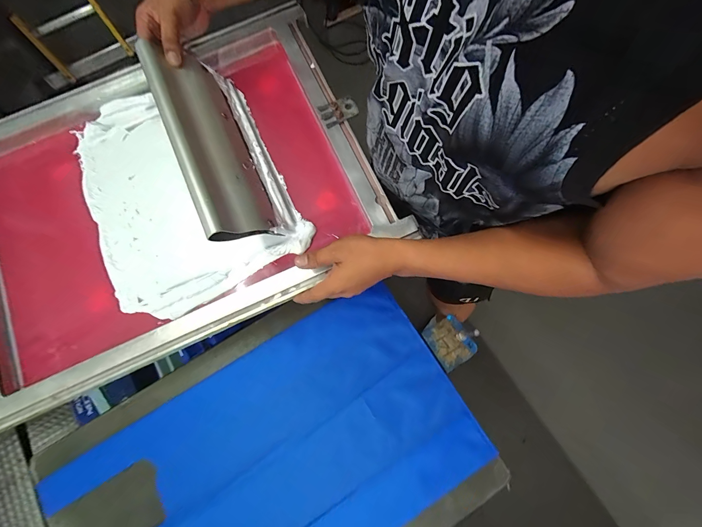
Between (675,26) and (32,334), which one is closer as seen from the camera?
(675,26)

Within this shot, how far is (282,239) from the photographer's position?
1.550 ft

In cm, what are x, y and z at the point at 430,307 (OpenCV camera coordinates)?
(31.7, 17.5, 122.0)

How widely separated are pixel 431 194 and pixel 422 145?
63 mm

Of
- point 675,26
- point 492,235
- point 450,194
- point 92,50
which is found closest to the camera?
point 675,26

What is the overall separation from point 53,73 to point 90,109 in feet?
5.683

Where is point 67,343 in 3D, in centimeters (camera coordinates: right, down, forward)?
(-41.3, 11.7, 44.7)

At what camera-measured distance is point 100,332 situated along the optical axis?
17.77 inches

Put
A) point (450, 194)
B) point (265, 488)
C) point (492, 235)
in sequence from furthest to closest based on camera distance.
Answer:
point (265, 488)
point (492, 235)
point (450, 194)

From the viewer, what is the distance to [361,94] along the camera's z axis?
1812 millimetres

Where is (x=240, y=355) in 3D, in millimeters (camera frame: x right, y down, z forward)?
(-181, 150, 502)

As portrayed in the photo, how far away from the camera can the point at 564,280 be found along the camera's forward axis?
12.50 inches

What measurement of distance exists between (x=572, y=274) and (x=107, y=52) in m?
2.454

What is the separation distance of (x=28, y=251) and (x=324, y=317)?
529 mm

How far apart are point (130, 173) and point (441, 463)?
26.12 inches

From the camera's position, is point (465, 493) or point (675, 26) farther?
point (465, 493)

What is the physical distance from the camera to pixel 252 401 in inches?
19.04

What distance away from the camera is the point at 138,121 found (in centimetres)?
53.1

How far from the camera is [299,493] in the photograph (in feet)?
1.467

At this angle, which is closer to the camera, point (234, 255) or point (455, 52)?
point (455, 52)

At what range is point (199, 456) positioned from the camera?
18.02 inches

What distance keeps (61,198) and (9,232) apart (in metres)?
0.097

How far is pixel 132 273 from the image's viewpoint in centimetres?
46.5
